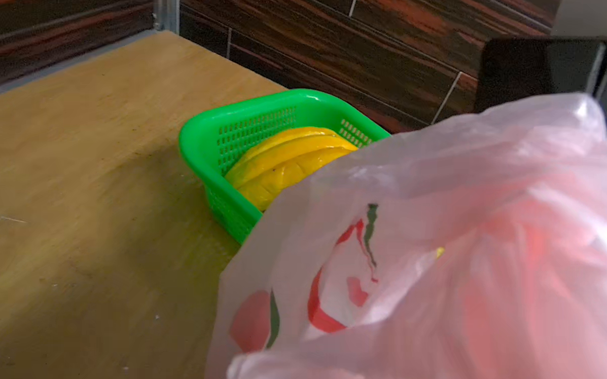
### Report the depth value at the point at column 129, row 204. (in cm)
About 40.6 centimeters.

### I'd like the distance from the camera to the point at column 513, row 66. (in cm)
About 14.9 centimeters.

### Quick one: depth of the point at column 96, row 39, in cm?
About 64.0 centimeters.

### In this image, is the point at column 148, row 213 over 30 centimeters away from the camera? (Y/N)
Y.

